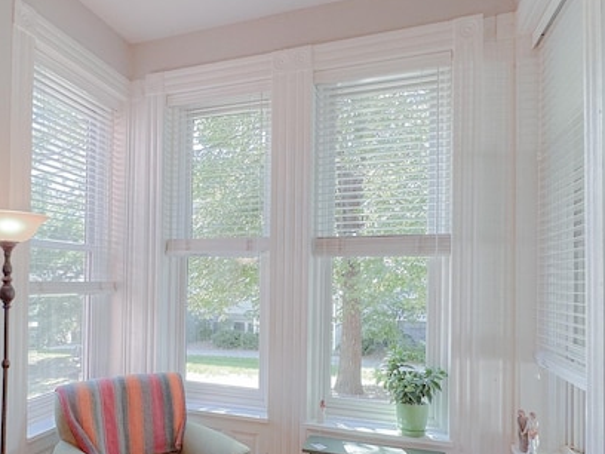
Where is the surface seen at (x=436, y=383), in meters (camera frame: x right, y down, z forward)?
(0.68, 0.81, 2.34)

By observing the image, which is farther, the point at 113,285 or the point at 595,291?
the point at 113,285

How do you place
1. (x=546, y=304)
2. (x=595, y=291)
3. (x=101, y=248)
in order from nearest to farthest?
(x=595, y=291), (x=546, y=304), (x=101, y=248)

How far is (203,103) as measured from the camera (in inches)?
116

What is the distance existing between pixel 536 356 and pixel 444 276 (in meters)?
0.56

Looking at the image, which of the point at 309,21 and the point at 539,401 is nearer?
the point at 539,401

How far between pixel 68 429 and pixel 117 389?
32cm

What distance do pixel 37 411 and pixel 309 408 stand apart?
1.52 metres

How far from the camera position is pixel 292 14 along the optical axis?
2.81 meters

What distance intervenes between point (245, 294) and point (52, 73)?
169 cm

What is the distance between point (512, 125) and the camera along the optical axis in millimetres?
2466

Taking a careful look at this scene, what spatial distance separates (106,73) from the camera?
9.07 ft

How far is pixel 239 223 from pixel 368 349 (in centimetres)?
110

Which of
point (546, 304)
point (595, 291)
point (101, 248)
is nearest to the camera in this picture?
point (595, 291)

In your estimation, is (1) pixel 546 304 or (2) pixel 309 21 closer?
(1) pixel 546 304

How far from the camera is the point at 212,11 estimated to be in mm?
2760

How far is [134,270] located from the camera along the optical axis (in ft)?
9.22

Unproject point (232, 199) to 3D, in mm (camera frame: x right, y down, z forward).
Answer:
(-469, -171, 2860)

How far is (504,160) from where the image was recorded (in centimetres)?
244

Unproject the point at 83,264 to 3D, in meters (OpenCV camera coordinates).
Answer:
(-1.37, 0.23, 2.59)

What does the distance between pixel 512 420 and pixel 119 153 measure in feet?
9.11

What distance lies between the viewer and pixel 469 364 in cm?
234

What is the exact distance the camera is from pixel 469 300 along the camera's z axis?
7.79 feet
